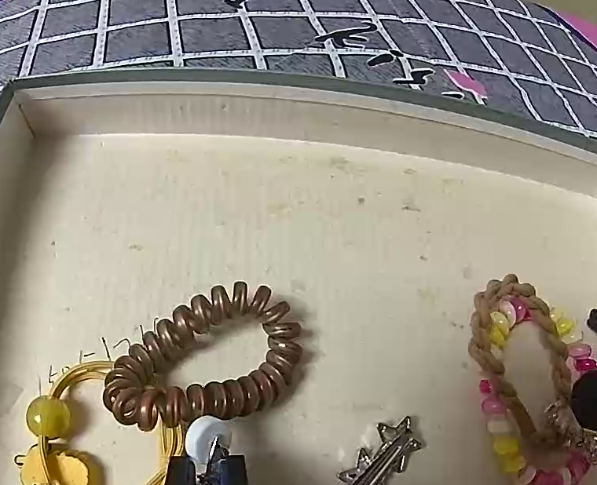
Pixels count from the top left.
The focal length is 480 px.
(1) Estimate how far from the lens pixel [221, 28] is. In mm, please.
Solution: Roughly 245 millimetres.
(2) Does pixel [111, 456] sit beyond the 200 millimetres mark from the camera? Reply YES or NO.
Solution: NO
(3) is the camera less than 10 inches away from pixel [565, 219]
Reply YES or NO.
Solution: YES
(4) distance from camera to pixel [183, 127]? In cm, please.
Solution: The depth is 19.2 centimetres.
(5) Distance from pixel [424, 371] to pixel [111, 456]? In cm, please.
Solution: I'd say 10.4 centimetres.
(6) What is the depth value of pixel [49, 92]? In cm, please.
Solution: Depth: 16.7 centimetres.
